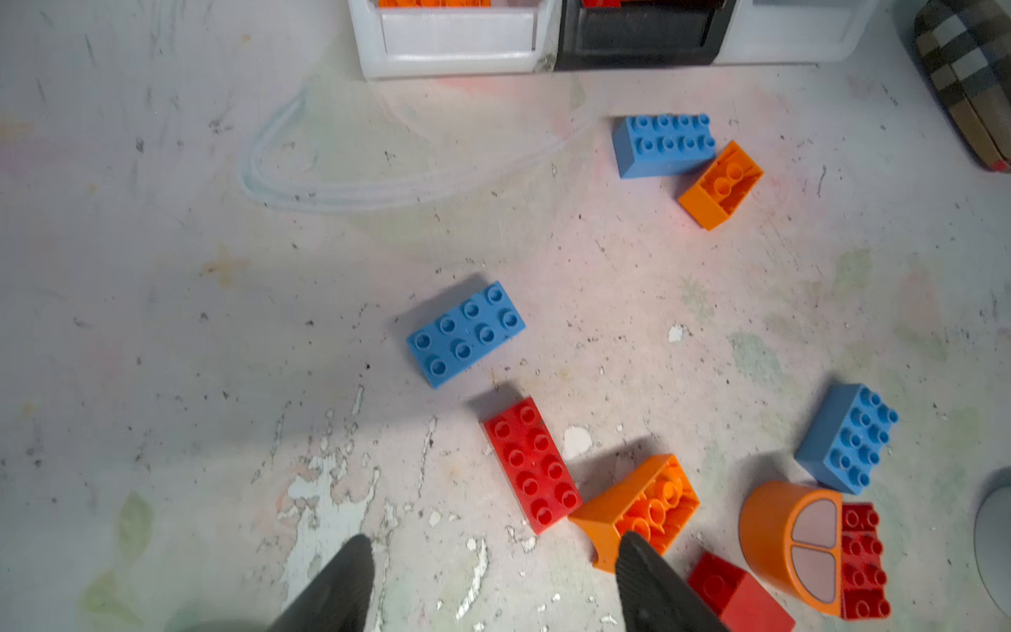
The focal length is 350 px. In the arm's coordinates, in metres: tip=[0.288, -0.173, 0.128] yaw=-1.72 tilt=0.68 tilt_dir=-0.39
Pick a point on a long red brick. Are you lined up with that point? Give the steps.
Long red brick: at (531, 465)
Going straight down, the gripper lands at: (457, 470)
Gap right in the image ~ 0.039 m
Gap up in the image ~ 0.005 m
Image right, in the arm's axes = (cos(yaw), sin(yaw)) = (cos(-1.72), sin(-1.72)) = (-0.149, -0.989)
Image up, in the arm's axes = (-sin(yaw), cos(yaw)) = (0.989, -0.149)
Move = gap right * image right + gap up * image up = 0.039 * (-0.149, -0.989) + 0.005 * (0.989, -0.149) = (-0.001, -0.039) m
Target = tip + move = (0.288, -0.173) + (-0.001, -0.039) = (0.287, -0.212) m
Length of the move = sqrt((-0.001)**2 + (-0.039)**2) = 0.039 m
Lined up (within 0.02 m)? 0.039 >= 0.02, so no
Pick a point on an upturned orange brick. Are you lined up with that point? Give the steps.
Upturned orange brick: at (639, 503)
Going straight down, the gripper lands at: (457, 470)
Gap right in the image ~ 0.100 m
Gap up in the image ~ -0.015 m
Image right, in the arm's axes = (cos(yaw), sin(yaw)) = (cos(-1.72), sin(-1.72)) = (-0.149, -0.989)
Image up, in the arm's axes = (-sin(yaw), cos(yaw)) = (0.989, -0.149)
Move = gap right * image right + gap up * image up = 0.100 * (-0.149, -0.989) + (-0.015) * (0.989, -0.149) = (-0.030, -0.097) m
Target = tip + move = (0.288, -0.173) + (-0.030, -0.097) = (0.258, -0.270) m
Length of the move = sqrt((-0.030)**2 + (-0.097)**2) = 0.102 m
Lined up (within 0.02 m)? 0.102 >= 0.02, so no
